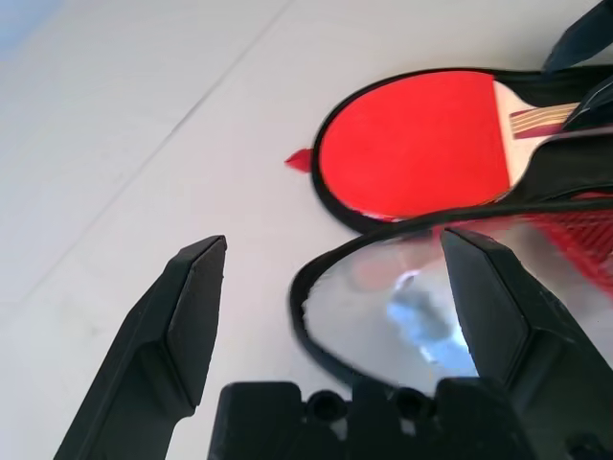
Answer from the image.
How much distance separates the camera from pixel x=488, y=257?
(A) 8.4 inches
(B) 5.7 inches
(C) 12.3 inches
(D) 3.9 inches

D

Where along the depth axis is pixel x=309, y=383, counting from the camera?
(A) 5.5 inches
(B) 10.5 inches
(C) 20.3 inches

B

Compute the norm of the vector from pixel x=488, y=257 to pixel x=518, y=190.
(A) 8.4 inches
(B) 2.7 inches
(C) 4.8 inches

A

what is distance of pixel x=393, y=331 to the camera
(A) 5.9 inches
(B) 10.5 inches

B

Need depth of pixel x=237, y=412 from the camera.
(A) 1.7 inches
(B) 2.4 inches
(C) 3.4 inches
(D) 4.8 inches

B

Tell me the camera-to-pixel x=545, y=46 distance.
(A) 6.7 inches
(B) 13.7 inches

B

